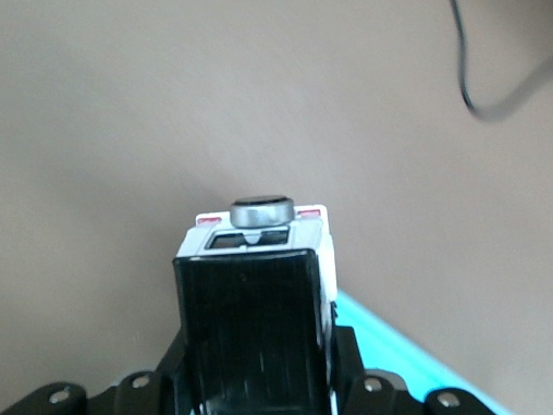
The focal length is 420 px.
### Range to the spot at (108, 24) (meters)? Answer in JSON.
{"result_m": 0.328}

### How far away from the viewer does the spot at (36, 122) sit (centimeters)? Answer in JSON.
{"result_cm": 32.9}

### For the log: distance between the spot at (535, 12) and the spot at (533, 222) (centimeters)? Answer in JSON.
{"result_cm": 18.1}

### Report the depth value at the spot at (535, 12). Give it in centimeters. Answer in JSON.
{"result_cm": 34.2}

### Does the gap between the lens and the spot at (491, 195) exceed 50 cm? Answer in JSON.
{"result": false}

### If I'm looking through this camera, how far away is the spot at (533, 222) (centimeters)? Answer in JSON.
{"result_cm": 35.0}

